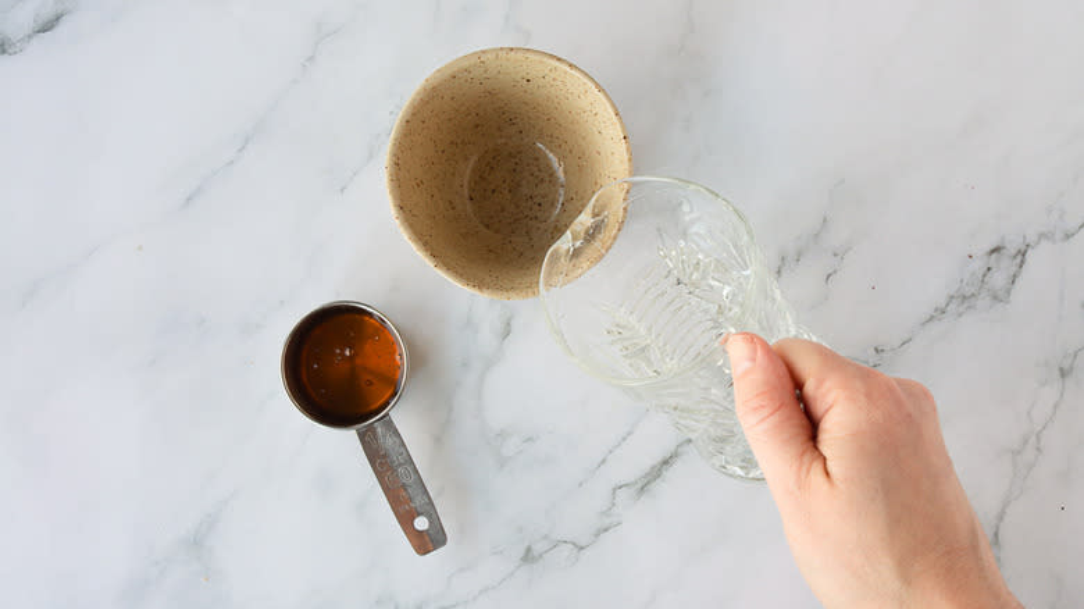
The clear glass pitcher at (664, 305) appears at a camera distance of 39.7 centimetres.
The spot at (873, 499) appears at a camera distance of 32.0 centimetres.
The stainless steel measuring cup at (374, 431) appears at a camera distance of 41.9 centimetres.
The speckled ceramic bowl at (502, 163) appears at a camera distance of 44.0 centimetres.
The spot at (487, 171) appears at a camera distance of 44.0 centimetres.
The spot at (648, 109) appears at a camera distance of 42.8 centimetres.
